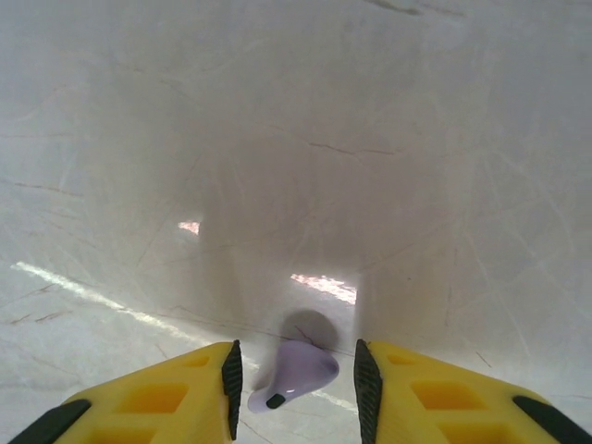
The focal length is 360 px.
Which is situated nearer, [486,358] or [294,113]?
[294,113]

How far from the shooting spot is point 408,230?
0.264 feet

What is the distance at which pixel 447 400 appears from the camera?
0.070 metres

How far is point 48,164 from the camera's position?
83mm

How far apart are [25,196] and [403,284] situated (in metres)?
0.094

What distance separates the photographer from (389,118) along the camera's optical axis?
0.233ft

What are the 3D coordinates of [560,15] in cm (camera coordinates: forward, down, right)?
(6.1, -3.5, 4.5)

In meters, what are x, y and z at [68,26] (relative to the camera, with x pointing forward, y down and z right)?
(0.070, -0.038, -0.043)

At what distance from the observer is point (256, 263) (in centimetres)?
8.8

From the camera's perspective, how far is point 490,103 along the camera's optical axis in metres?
0.068

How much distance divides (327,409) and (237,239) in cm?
6.1

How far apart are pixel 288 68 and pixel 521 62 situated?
0.042 metres

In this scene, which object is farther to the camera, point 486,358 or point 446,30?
point 486,358

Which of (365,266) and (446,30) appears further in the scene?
(365,266)

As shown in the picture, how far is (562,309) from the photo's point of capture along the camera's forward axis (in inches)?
3.35

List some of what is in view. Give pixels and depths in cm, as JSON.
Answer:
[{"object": "table", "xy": [296, 139], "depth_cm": 7.5}, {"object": "purple earbud", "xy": [294, 373], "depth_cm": 9.5}]

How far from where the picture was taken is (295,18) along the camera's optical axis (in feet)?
0.214

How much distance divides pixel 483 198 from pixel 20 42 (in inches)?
3.91
